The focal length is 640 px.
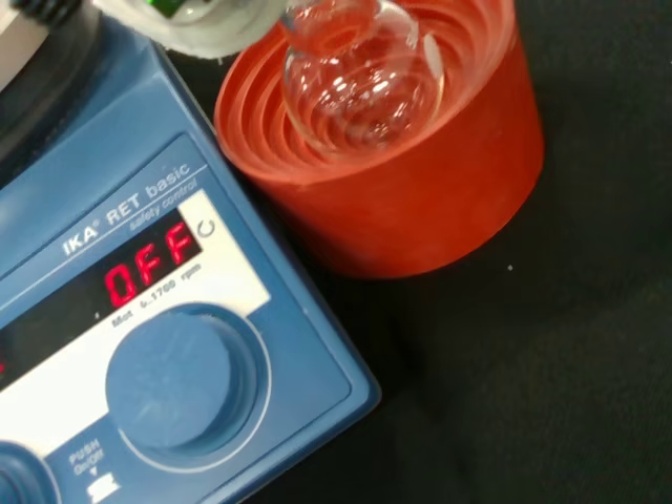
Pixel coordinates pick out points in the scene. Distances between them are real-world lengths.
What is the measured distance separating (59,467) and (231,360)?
0.178 feet

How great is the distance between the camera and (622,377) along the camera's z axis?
156 mm

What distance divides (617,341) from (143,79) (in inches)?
6.17

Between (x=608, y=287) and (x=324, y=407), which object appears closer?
(x=324, y=407)

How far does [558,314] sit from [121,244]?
0.12m

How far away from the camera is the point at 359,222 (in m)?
0.18

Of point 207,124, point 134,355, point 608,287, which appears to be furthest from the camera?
point 207,124

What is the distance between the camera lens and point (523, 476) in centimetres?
15.2

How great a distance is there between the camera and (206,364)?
0.479ft

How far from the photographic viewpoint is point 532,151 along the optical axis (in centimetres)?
19.5

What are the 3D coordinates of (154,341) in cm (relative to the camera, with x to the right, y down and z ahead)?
(-4.3, 2.1, 15.0)

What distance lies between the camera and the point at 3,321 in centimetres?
17.8

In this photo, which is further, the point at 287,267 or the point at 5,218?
the point at 5,218

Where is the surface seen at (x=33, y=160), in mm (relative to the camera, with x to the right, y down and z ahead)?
(-99, -30, 210)

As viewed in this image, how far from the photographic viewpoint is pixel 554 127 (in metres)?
0.21

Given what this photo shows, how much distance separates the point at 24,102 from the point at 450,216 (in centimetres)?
13.8

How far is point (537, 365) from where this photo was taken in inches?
6.53

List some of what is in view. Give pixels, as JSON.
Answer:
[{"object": "clear flask", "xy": [360, 68]}]
